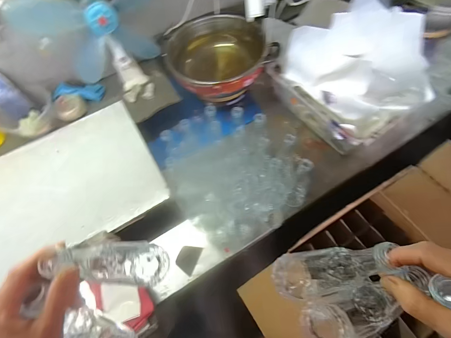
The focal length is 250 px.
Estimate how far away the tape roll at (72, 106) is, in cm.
79.0
